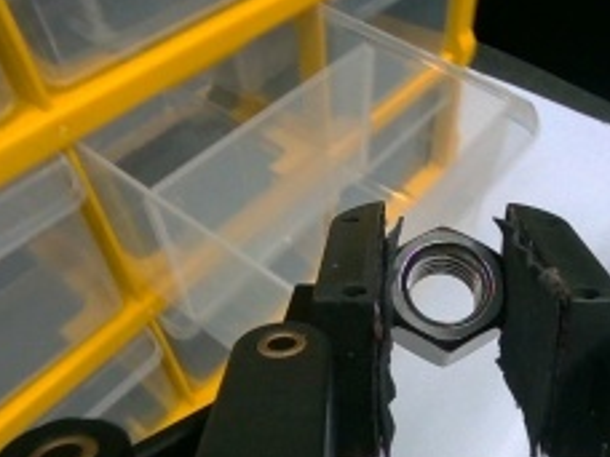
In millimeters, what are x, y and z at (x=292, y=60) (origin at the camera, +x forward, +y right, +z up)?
(274, -4, 78)

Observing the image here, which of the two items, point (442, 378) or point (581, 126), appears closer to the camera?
point (442, 378)

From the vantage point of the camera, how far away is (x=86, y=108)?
0.626 ft

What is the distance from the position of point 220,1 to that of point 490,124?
107 millimetres

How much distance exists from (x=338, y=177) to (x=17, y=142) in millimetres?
137

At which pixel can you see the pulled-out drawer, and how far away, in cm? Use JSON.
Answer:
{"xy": [359, 142], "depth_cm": 27.0}

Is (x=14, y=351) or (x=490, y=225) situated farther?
(x=490, y=225)

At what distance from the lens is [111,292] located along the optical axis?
9.52 inches

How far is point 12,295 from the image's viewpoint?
0.209 meters

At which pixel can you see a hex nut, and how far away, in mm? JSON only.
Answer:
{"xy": [445, 292], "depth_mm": 385}

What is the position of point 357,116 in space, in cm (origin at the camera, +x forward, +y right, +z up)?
(25.7, 2.4, 5.0)

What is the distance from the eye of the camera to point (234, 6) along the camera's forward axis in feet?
0.726

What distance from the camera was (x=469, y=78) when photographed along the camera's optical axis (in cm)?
21.5

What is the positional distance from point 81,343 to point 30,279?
40 mm

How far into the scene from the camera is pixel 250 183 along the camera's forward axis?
0.224 metres

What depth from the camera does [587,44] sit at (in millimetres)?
1257

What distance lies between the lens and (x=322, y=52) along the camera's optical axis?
0.862 ft

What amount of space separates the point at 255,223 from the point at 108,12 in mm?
92

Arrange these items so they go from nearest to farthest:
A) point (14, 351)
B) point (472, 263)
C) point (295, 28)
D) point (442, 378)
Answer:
point (472, 263) < point (14, 351) < point (295, 28) < point (442, 378)
